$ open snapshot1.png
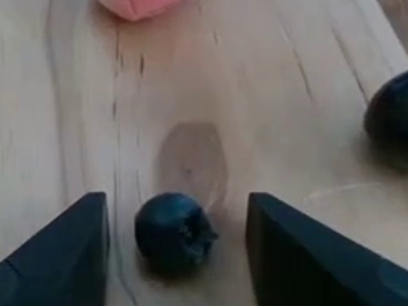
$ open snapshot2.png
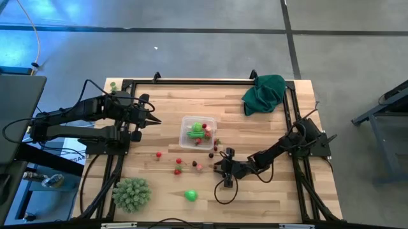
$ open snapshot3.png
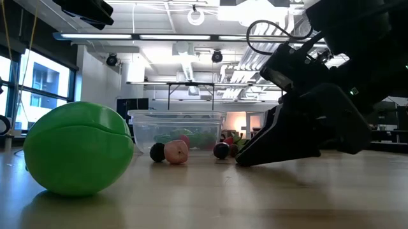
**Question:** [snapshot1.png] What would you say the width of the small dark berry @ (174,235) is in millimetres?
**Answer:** 15

